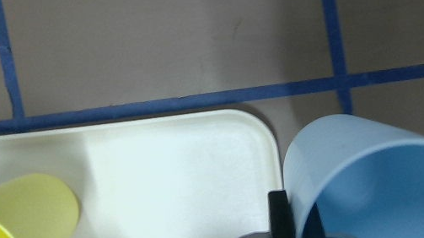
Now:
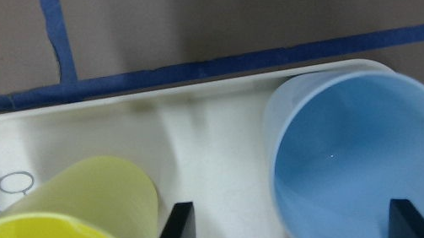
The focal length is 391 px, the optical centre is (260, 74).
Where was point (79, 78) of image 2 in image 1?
[26, 115]
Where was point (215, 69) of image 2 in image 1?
[124, 112]
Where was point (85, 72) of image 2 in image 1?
[30, 111]
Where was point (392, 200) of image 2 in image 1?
on the gripper
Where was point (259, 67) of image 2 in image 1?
[158, 111]
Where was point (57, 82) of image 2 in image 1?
[11, 117]
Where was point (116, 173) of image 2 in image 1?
[40, 187]
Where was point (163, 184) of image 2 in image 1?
[84, 198]
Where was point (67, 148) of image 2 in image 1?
[15, 166]
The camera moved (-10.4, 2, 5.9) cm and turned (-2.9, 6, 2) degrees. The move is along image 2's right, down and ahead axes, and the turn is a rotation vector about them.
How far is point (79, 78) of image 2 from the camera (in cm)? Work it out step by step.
Match in image 1: (26, 115)
Lens distortion: small
Without the rotation = (26, 115) rotated by (2.9, -6, -2) degrees = (-31, 107)
Shift in x = -31 - 79 = -110 px
Pixels from centre = -31 - 260 = -291 px
Depth = (focal length × move right - pixels from centre × move ahead) / shift = (391 × (-10.4) - (-291) × 5.9) / (-110) = (-4066.4 - (-1716.9)) / (-110) = -2349.5 / (-110) = 21.4 cm
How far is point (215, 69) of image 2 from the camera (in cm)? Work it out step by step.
Match in image 1: (124, 112)
Lens distortion: small
Without the rotation = (124, 112) rotated by (2.9, -6, -2) degrees = (78, 99)
Shift in x = 78 - 215 = -137 px
Pixels from centre = 78 - 260 = -182 px
Depth = (focal length × move right - pixels from centre × move ahead) / shift = (391 × (-10.4) - (-182) × 5.9) / (-137) = (-4066.4 - (-1073.8)) / (-137) = -2992.6 / (-137) = 21.8 cm
